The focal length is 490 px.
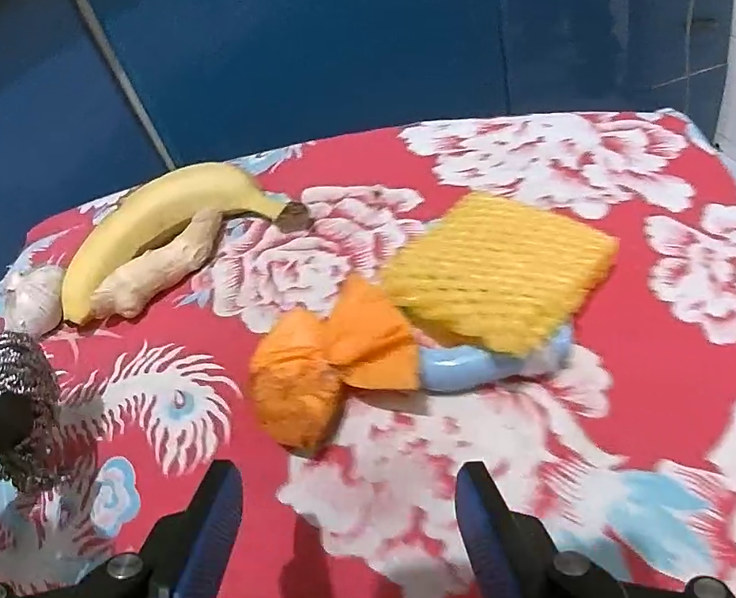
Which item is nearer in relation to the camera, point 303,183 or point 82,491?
point 82,491

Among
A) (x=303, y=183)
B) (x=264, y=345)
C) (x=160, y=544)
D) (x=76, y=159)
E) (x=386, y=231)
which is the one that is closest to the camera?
(x=160, y=544)

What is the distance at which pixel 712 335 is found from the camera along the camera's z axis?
0.548 ft

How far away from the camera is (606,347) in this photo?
0.177 meters

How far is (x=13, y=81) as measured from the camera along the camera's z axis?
34.6 cm

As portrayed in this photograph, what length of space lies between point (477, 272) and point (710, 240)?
0.133 metres

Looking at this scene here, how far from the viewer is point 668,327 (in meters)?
0.175

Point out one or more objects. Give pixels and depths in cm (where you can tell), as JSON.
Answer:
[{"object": "orange wad", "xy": [309, 377], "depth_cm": 17.2}, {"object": "yellow foam net", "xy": [495, 274]}]

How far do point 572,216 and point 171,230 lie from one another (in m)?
0.232

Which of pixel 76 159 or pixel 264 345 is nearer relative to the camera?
pixel 264 345

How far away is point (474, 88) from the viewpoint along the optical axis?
61.6cm

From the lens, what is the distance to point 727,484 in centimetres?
12.8

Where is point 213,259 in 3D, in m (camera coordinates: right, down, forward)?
(-0.089, -0.024, 0.270)

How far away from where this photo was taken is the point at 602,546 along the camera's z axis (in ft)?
0.423

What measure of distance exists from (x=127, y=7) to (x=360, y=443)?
17.73 inches

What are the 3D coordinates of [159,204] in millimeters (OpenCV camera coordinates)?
(-127, -60, 276)

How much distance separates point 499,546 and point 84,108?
513mm

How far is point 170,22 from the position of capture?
39.8 centimetres
